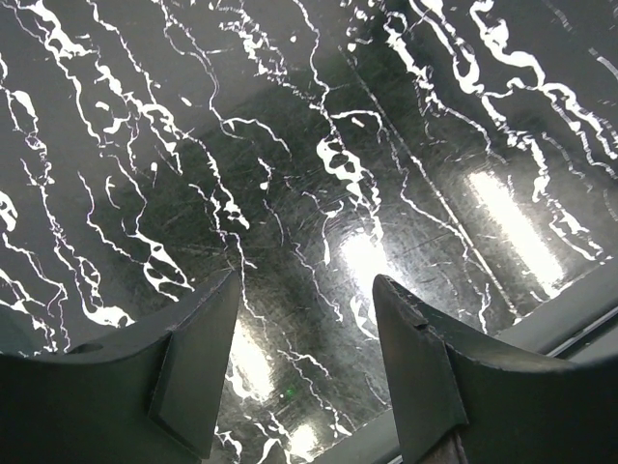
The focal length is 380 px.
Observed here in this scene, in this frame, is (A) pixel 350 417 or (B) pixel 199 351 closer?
(B) pixel 199 351

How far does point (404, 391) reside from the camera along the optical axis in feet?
0.344

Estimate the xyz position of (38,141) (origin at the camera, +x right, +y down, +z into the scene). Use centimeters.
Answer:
(-22.2, -7.6, 30.3)

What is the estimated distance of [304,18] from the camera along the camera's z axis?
0.312 meters

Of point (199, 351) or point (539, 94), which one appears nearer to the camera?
point (199, 351)

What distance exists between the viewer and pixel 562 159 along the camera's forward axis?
300 mm

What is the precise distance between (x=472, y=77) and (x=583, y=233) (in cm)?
15.3

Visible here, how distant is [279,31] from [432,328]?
297mm

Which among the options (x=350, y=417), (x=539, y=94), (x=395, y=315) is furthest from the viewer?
(x=539, y=94)

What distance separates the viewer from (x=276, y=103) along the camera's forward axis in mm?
305

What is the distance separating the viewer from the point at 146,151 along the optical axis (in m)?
0.302

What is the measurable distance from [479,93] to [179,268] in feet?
0.917

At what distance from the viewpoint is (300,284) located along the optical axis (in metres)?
0.291

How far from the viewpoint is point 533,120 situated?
0.995 ft

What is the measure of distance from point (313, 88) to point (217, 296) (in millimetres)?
236

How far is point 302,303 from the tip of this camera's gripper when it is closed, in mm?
145

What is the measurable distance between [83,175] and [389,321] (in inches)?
11.14

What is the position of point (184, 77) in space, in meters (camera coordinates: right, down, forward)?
(-0.103, -0.130, 0.308)

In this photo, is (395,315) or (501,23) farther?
(501,23)

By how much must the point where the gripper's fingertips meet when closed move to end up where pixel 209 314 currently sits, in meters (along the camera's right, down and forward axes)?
(-0.028, 0.004, -0.040)

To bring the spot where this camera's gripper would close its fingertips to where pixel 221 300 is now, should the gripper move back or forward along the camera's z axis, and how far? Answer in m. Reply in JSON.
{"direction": "back", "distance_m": 0.026}

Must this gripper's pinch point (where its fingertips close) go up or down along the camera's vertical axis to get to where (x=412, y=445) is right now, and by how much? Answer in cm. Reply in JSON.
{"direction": "down", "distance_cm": 3.4}

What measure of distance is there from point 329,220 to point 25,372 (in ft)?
0.849

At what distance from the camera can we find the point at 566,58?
1.011 ft

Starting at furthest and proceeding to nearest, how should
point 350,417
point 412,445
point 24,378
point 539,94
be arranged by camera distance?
point 539,94
point 350,417
point 412,445
point 24,378

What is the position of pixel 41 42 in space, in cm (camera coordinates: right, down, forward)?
(-22.5, -16.2, 31.1)

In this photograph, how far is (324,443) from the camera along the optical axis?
0.280 meters
